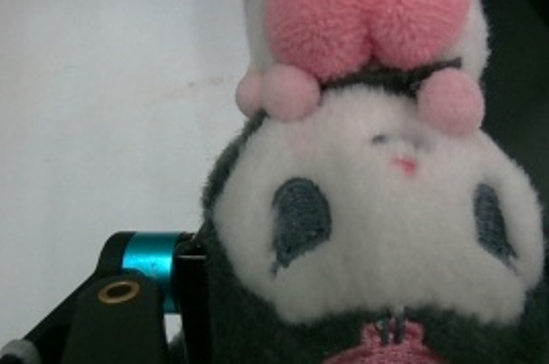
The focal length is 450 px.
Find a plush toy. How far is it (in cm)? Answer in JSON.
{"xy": [382, 301], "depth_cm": 6.4}
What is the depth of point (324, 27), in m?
0.065
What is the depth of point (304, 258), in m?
0.068
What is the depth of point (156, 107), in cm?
29.8
